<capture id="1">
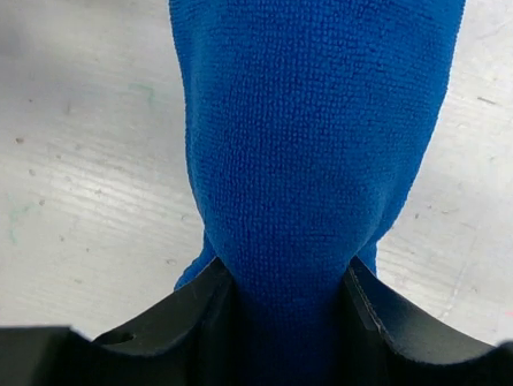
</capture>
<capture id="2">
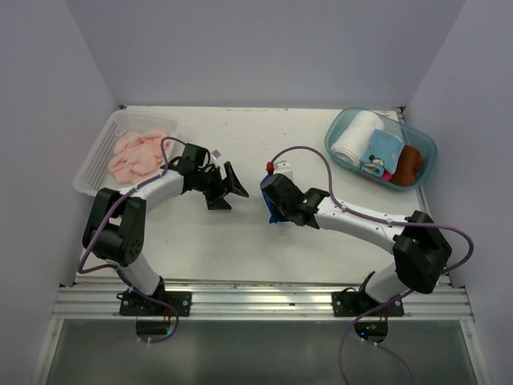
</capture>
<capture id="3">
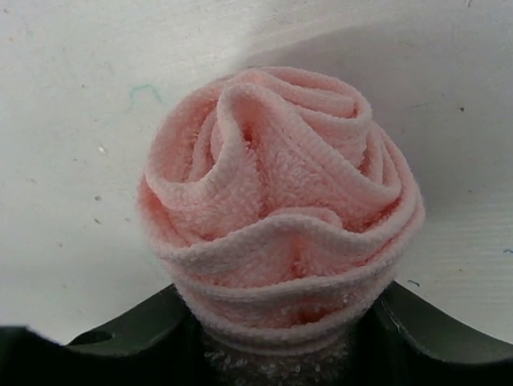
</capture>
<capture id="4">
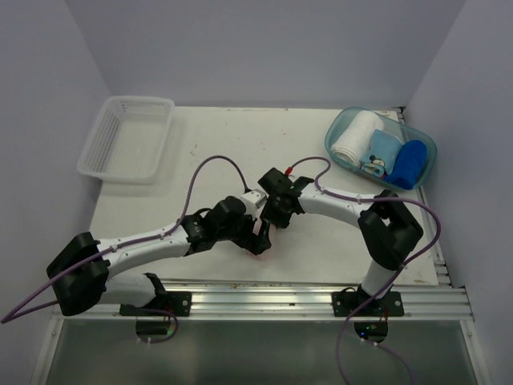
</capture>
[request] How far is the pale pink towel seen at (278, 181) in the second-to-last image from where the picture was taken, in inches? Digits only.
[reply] 3.6
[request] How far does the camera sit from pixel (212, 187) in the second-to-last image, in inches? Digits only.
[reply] 3.5
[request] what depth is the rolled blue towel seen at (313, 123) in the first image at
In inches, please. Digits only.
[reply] 3.7
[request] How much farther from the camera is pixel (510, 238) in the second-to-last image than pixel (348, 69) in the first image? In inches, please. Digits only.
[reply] 2.2
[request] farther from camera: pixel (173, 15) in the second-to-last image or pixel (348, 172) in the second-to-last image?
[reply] pixel (173, 15) in the second-to-last image
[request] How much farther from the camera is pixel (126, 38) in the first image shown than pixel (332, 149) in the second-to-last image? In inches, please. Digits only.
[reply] 4.9
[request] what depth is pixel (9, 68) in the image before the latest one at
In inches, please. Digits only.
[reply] 7.0
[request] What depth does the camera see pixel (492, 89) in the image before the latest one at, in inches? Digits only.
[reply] 4.8
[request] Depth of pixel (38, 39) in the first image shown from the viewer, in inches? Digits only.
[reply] 8.6
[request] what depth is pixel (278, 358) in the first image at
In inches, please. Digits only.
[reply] 4.0
